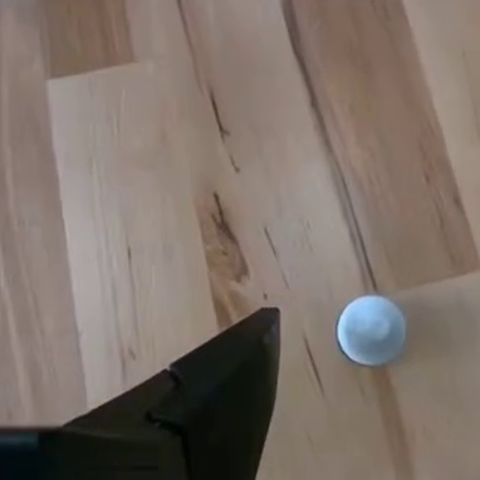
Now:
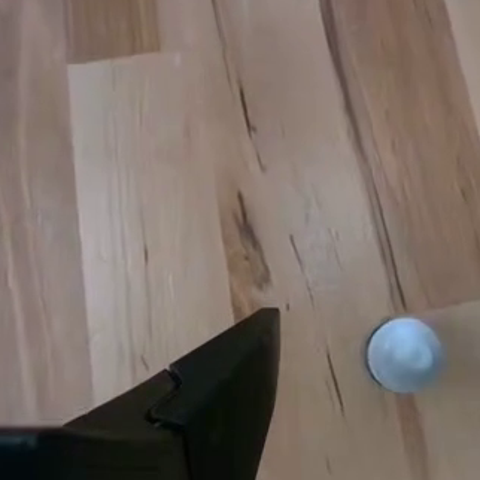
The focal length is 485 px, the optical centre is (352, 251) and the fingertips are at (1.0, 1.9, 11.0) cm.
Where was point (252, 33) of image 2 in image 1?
[219, 39]
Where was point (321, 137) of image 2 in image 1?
[290, 136]
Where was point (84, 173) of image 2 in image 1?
[67, 180]
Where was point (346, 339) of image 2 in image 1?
[322, 322]
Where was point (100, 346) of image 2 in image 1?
[90, 342]
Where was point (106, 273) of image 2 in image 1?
[92, 274]
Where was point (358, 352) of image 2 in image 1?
[334, 333]
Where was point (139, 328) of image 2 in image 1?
[126, 324]
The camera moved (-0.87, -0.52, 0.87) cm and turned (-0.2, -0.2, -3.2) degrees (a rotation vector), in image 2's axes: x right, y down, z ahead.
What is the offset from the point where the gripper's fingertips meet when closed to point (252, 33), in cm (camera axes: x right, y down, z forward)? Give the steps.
Match in image 1: (219, 39)
Lens distortion: small
With the camera's turn undone = (219, 39) rotated by (0.2, 0.2, 3.2) degrees = (233, 30)
Shift in x = 233 - 252 = -19 px
Pixels from centre = 233 - 352 = -119 px
Depth = (focal length * move right - pixels from centre * move ahead) / shift = (485 * (-0.87) - (-119) * 0.87) / (-19) = (-421.95 - (-103.53)) / (-19) = -318.42 / (-19) = 16.8 cm
Right of the camera = (x - centre x) * depth / focal length = (252 - 352) * 16.8 / 485 = -3.5 cm
Down from the camera = (y - centre y) * depth / focal length = (33 - 251) * 16.8 / 485 = -7.6 cm
Offset = (right, down, depth) - fingertips = (-3.5, -7.6, 16.8) - (1.0, 1.9, 11.0) = (-4.5, -9.5, 5.8) cm
Is that point where the fingertips would close? no
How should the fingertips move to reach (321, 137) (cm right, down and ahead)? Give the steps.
Match in image 1: (290, 136)
Lens distortion: small
With the camera's turn undone = (290, 136) rotated by (0.2, 0.2, 3.2) degrees = (298, 131)
Shift in x = 298 - 321 = -23 px
Pixels from centre = 298 - 352 = -54 px
Depth = (focal length * move right - pixels from centre * move ahead) / shift = (485 * (-0.87) - (-54) * 0.87) / (-23) = (-421.95 - (-46.98)) / (-23) = -374.97 / (-23) = 16.3 cm
Right of the camera = (x - centre x) * depth / focal length = (321 - 352) * 16.3 / 485 = -1.0 cm
Down from the camera = (y - centre y) * depth / focal length = (137 - 251) * 16.3 / 485 = -3.8 cm
Offset = (right, down, depth) - fingertips = (-1.0, -3.8, 16.3) - (1.0, 1.9, 11.0) = (-2.0, -5.7, 5.3) cm
Is that point where the fingertips would close? no
